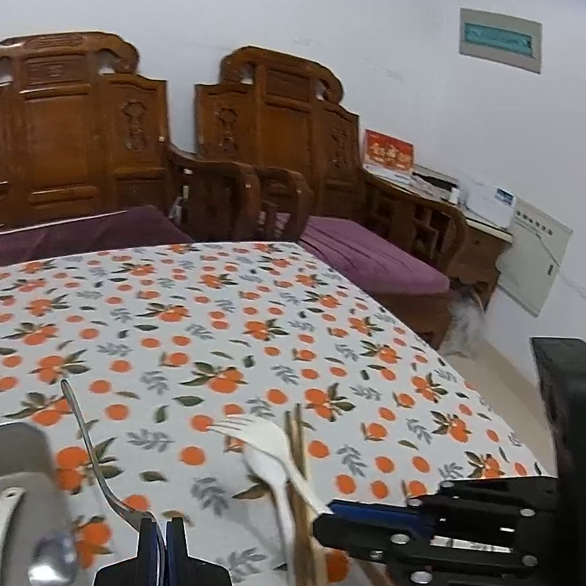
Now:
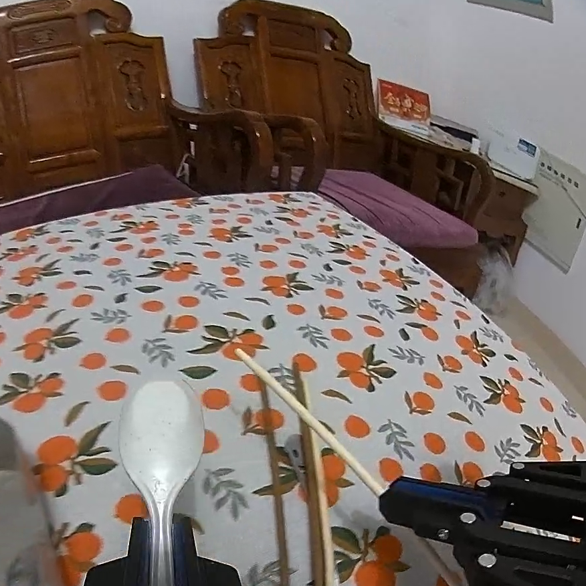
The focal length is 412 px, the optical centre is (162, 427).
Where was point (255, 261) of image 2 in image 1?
[239, 307]
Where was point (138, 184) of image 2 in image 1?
[132, 223]
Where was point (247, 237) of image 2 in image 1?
[233, 284]
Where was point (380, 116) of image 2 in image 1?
[365, 165]
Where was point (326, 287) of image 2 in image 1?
[299, 333]
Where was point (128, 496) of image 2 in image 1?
[132, 496]
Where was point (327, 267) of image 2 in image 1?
[301, 315]
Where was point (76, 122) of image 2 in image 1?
[79, 158]
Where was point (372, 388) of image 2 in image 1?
[333, 419]
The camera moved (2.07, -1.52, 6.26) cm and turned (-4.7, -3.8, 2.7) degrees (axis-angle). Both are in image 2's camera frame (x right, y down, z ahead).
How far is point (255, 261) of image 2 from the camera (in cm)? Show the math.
Same point in image 1: (239, 307)
Lens distortion: too large to triangulate
Depth ≈ 44.1 cm
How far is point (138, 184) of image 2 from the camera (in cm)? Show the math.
Same point in image 1: (132, 223)
Lens distortion: too large to triangulate
Depth ≈ 97.1 cm
